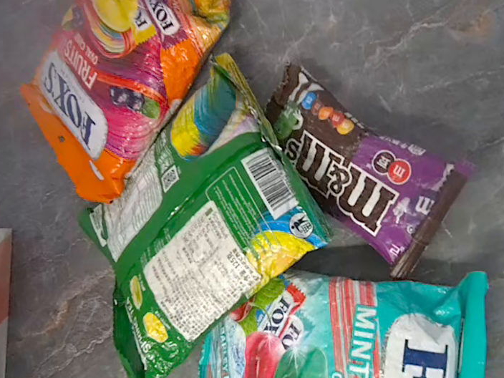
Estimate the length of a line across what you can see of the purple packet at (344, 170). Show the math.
Actual span ≈ 10.2 cm
Edges: (277, 130), (440, 227)
Apparent span = √((440 - 277)² + (227 - 130)²) = 190 px
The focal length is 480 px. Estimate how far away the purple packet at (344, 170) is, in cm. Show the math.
Distance from the camera = focal length · actual span / apparent span = 480 · 10.2 / 190 = 25.8 cm
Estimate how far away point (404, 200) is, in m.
0.23
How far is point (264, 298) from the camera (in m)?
0.25
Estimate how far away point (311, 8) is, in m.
0.28
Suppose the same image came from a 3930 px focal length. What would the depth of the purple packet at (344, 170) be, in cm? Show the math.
Distance from the camera = focal length · actual span / apparent span = 3930 · 10.2 / 190 = 211.0 cm
